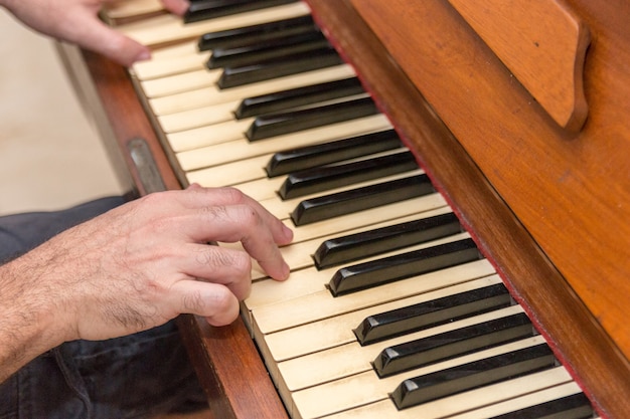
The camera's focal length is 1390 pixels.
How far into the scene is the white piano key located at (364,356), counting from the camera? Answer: Approximately 79.8 cm.
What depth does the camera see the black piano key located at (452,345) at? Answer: Approximately 79.6 cm.
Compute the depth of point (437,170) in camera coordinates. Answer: Approximately 89.3 cm.
